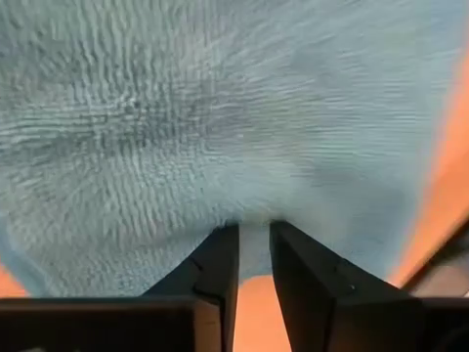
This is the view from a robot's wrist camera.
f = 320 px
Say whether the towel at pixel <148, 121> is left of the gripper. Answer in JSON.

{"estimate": true}

